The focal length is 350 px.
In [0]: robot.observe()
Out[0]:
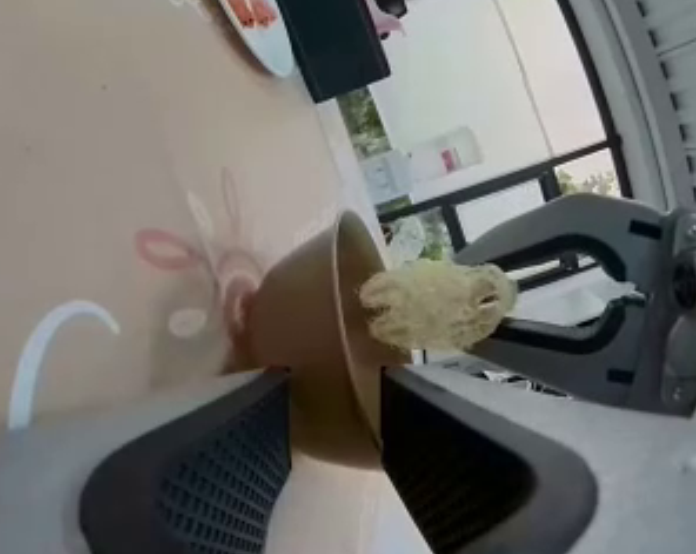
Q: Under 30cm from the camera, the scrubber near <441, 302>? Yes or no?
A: Yes
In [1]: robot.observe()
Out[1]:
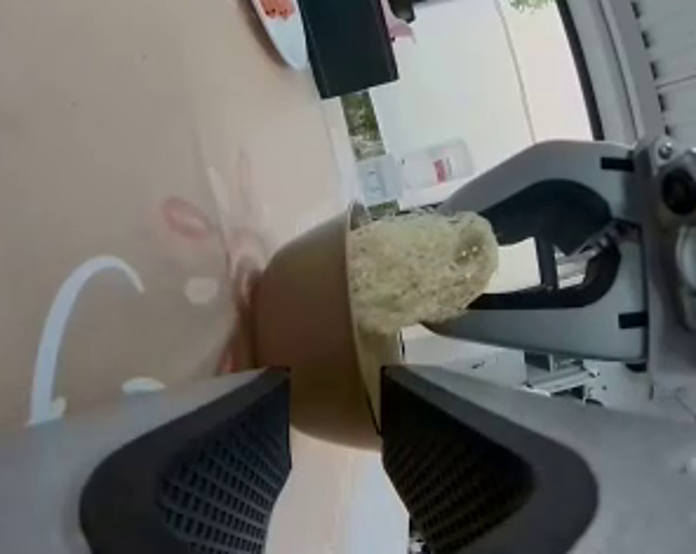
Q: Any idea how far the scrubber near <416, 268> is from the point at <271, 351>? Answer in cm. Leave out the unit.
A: 5.9
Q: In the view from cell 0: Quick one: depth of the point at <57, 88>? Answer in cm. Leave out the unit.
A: 7.2
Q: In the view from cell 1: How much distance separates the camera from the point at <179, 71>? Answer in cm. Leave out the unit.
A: 11.3
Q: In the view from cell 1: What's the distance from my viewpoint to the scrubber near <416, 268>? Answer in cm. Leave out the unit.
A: 12.7
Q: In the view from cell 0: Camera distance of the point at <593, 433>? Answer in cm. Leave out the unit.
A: 6.6
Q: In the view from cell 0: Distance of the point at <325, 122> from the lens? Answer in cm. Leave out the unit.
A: 40.1
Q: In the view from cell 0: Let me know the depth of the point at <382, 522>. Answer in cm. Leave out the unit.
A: 23.2
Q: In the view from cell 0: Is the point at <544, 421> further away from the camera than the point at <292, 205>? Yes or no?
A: No
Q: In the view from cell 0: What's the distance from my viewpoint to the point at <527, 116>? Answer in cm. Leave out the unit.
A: 247.7
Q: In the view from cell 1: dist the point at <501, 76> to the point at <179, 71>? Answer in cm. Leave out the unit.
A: 307.3
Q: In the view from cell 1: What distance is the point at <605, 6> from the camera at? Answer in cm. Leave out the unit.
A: 183.2
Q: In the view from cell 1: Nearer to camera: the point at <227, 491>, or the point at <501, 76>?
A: point at <227, 491>
